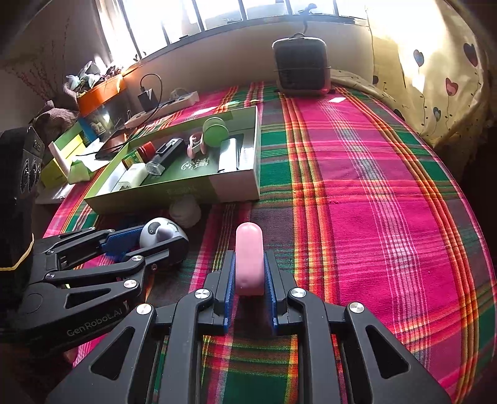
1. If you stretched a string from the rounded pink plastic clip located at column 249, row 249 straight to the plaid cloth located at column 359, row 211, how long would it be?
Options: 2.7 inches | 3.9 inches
3.9 inches
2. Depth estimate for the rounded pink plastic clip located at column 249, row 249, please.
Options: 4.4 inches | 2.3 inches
4.4 inches
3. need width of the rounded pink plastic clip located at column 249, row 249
0.7 inches.
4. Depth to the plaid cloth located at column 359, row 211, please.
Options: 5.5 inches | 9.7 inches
5.5 inches
